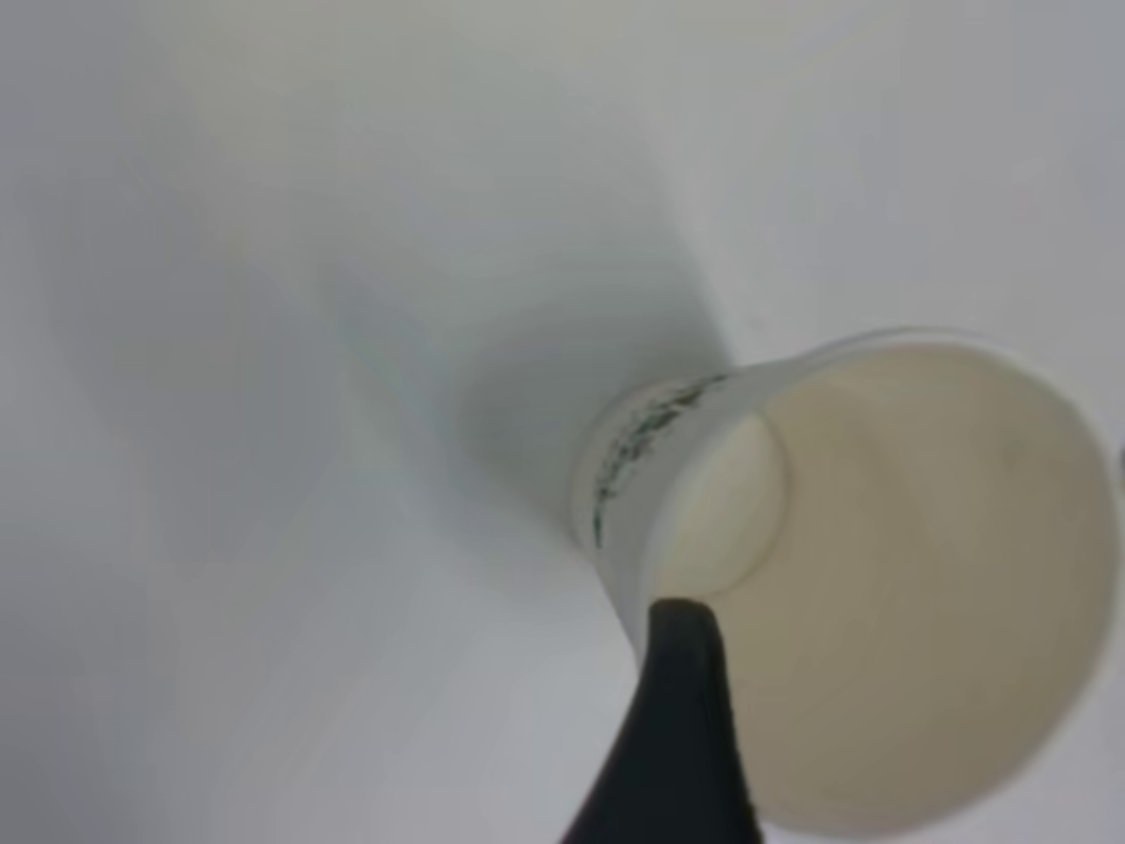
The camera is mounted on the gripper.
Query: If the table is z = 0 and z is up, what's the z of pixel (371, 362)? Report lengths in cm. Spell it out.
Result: Zero centimetres.
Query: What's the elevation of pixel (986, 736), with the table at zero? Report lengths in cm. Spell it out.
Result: Twelve centimetres.
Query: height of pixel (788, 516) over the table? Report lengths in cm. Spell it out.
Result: Three centimetres.
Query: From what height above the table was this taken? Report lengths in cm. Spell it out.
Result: Twenty-nine centimetres.
